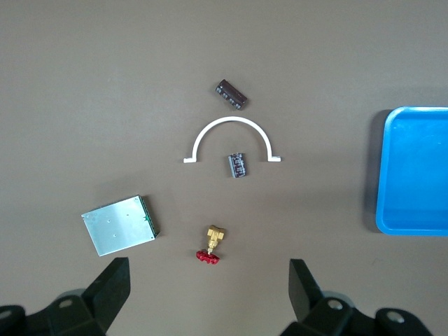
Figure out whether the white curved bracket lies left or right of the hand. -> Hmm, right.
Question for the scene: gripper goes 200mm ahead in its facing direction — is the white curved bracket still beyond it? Reply YES or NO. -> YES
How much do I need to move up or down, in my own frame, to center the gripper on the white curved bracket in millimetres? -> Moving 52mm up aligns it.
